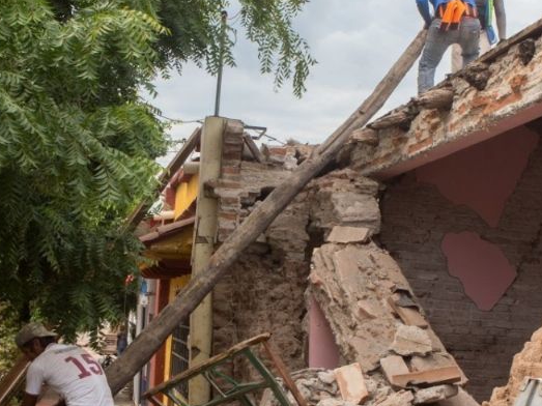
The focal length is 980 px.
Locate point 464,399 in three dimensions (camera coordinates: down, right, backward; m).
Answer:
(1.41, 1.39, -7.10)

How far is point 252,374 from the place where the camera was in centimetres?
939

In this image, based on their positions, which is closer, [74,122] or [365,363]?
[74,122]

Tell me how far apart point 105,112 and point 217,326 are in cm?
406

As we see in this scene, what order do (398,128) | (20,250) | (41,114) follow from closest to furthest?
(41,114) → (20,250) → (398,128)

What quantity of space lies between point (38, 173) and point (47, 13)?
3.21 feet

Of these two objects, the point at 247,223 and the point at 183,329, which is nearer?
the point at 247,223

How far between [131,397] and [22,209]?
18.6 m

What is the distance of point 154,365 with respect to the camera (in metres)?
16.8

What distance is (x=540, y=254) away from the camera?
30.6ft

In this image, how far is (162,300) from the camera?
16.7 m

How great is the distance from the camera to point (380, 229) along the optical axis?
889cm

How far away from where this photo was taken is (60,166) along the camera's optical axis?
5988 mm

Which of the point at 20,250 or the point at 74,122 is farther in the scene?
the point at 20,250

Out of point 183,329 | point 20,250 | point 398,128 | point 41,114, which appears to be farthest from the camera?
point 183,329

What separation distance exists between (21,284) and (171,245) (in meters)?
4.36

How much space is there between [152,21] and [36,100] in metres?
0.87

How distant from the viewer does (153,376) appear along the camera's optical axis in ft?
54.9

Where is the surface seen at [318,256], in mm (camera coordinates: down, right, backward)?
(461, 411, -8499)

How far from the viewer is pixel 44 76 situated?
19.1 ft

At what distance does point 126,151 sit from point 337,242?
8.55ft

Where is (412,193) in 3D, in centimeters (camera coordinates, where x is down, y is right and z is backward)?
(-9, 130, -910)

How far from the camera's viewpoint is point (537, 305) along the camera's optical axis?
9264mm
